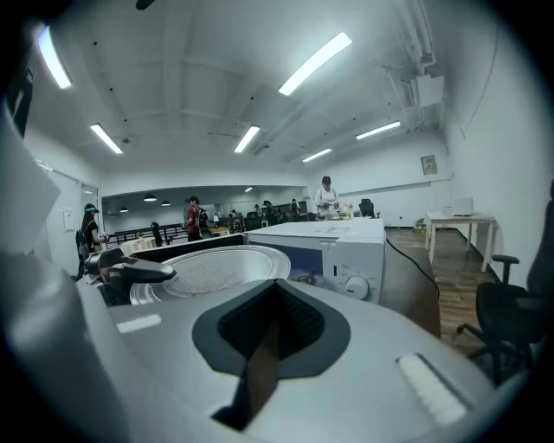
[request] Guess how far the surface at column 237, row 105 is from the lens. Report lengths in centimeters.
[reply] Approximately 258.0 centimeters
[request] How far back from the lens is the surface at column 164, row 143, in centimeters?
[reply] Approximately 318.0 centimeters
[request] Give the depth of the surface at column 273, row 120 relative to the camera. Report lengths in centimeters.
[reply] Approximately 334.6 centimeters
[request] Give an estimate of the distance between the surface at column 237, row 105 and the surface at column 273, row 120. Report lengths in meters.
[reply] Approximately 1.151 meters
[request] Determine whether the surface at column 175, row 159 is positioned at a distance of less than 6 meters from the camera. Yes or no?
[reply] Yes
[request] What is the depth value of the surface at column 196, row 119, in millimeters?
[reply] Approximately 2740 millimeters
